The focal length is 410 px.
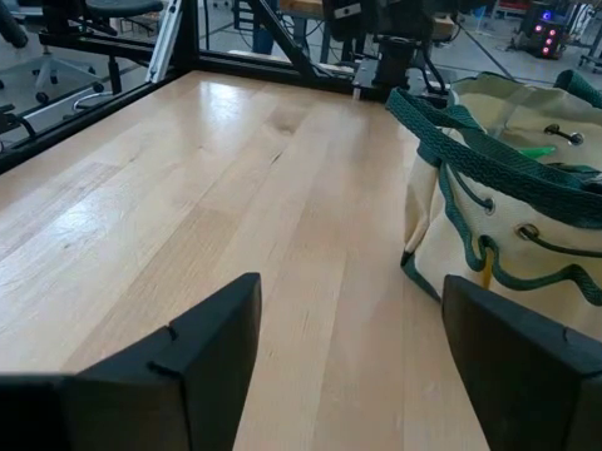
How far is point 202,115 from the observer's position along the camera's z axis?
53.8cm

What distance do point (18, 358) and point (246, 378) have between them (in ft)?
0.647

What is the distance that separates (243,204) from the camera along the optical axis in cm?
37.0

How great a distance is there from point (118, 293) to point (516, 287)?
238mm

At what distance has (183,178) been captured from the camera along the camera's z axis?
401mm

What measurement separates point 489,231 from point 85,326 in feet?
0.770

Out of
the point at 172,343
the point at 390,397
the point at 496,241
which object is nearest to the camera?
the point at 172,343

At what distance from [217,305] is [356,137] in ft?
1.541

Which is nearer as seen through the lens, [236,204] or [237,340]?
[237,340]

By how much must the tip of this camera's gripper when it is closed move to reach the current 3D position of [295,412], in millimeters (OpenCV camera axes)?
(-18, 80, 103)

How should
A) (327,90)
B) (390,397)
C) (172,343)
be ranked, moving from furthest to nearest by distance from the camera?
(327,90)
(390,397)
(172,343)

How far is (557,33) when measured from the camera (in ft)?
13.795

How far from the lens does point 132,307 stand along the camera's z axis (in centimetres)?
26.1

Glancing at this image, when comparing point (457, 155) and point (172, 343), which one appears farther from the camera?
point (457, 155)

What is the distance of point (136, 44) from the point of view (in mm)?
724

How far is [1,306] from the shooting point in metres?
0.253

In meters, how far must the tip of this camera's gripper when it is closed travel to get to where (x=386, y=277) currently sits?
0.205

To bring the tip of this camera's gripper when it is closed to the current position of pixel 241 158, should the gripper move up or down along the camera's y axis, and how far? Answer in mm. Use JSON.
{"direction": "up", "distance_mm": 91}

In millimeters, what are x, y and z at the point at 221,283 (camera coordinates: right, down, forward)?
(-55, 41, 286)

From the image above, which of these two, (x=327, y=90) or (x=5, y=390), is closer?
(x=5, y=390)

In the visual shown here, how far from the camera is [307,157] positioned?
464 mm

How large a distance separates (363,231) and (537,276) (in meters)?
0.176

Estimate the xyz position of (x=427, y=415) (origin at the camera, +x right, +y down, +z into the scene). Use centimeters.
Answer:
(6.8, 10.3, 21.6)

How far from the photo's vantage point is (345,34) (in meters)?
0.485

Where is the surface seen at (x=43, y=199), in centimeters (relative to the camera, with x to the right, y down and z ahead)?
(-21.8, -2.2, 35.0)

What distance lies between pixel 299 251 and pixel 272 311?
0.067 metres

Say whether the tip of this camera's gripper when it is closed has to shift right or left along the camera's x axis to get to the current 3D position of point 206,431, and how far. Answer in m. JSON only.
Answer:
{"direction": "left", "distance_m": 0.031}
